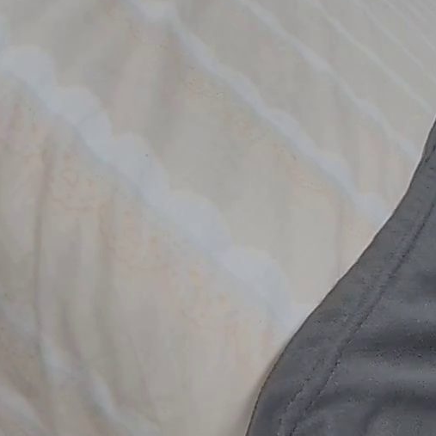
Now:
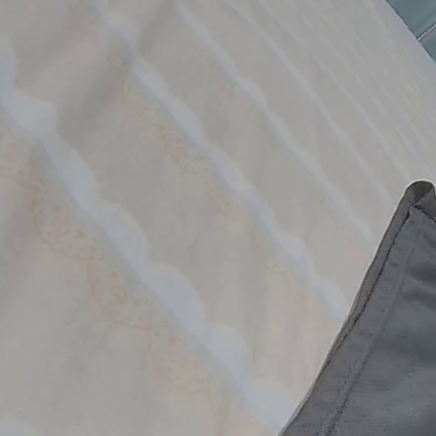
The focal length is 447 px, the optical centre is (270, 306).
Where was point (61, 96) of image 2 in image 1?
out of view
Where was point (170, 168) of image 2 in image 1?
[264, 47]
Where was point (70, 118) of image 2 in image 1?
[184, 13]
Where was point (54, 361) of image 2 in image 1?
[213, 157]
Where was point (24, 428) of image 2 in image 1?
[199, 198]
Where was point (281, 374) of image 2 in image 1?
[377, 190]
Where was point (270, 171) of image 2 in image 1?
[338, 55]
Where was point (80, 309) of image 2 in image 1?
[224, 128]
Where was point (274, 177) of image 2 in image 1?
[342, 60]
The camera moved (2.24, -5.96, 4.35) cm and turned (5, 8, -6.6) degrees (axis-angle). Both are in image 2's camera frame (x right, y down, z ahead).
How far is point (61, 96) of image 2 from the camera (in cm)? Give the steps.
Same point in image 1: out of view, so can't triangulate
Depth by eye ≈ 15.2 cm
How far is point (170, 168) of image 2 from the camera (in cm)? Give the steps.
Same point in image 1: (264, 47)
Lens distortion: too large to triangulate
Depth by eye ≈ 18.1 cm
